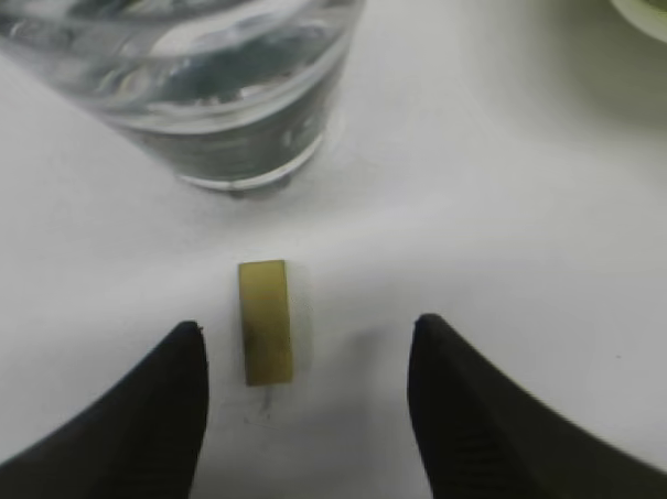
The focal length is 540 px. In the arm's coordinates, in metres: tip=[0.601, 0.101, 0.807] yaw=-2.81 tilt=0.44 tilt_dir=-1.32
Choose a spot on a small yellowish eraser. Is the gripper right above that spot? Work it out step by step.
Small yellowish eraser: pixel (261, 280)
Going straight down, the gripper lands at: (305, 337)
Offset right in the picture ~ -0.011 m
Offset up in the picture ~ 0.017 m
Picture right, in the arm's axes = (cos(yaw), sin(yaw)) = (cos(-2.81), sin(-2.81)) = (-0.946, -0.326)
Picture up, in the arm's axes = (-sin(yaw), cos(yaw)) = (0.326, -0.946)
Move = offset right * picture right + offset up * picture up = -0.011 * (-0.946, -0.326) + 0.017 * (0.326, -0.946) = (0.016, -0.012) m
Target = tip + move = (0.601, 0.101) + (0.016, -0.012) = (0.617, 0.089) m
Length of the move = sqrt(0.016**2 + (-0.012)**2) = 0.02000 m
Lined up (within 0.02 m)? 0.02000 >= 0.02, so no
